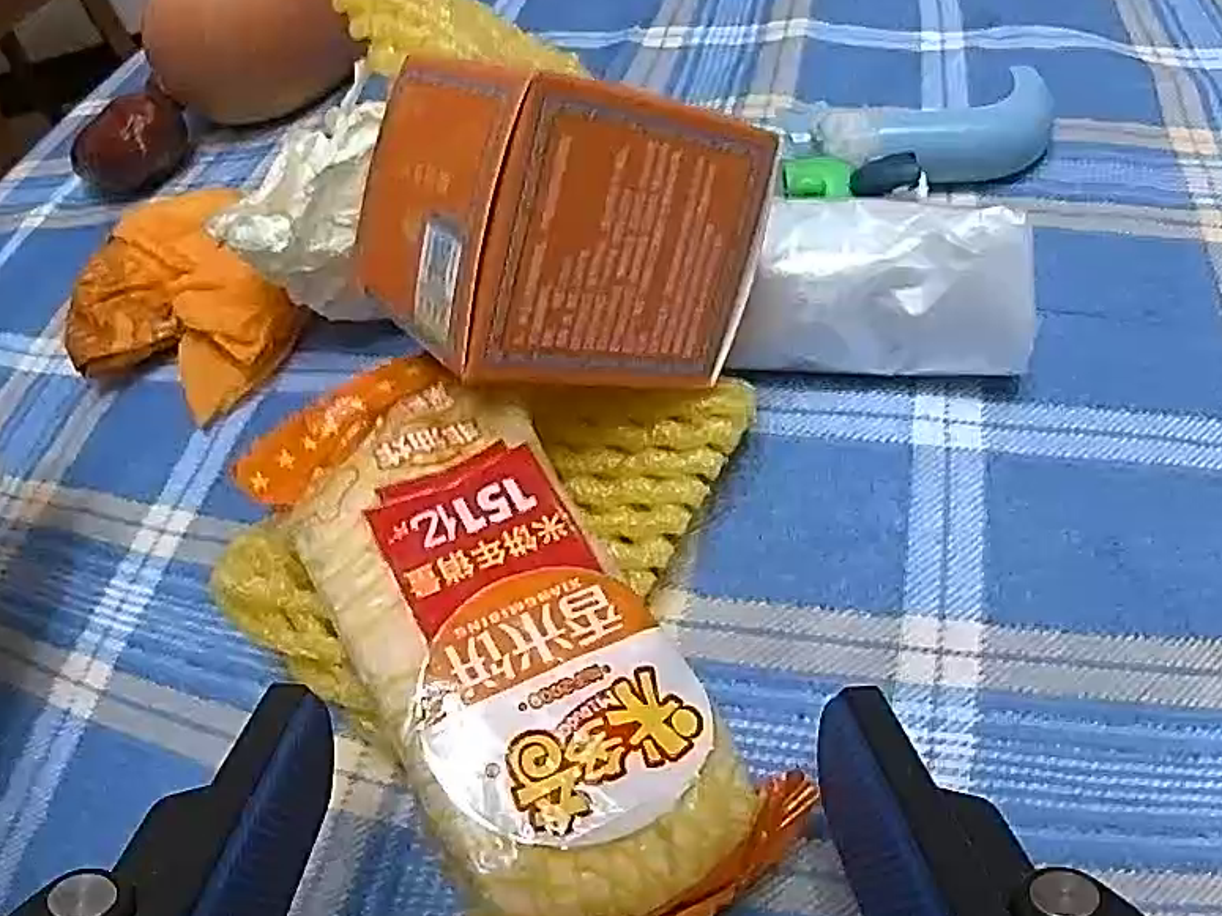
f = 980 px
<question>Judging by the image, which way, down or up, should the orange carton @ x=547, y=224 go to reach the large orange-brown fruit @ x=242, y=32?</question>
<answer>up</answer>
<question>The large orange-brown fruit @ x=242, y=32 is the target. Which way does the orange carton @ x=547, y=224 have to move in the image to reach it, right or left?</question>
<answer>left</answer>
<question>Can you confirm whether the orange carton @ x=547, y=224 is narrower than 7 centimetres?</question>
<answer>Yes.</answer>
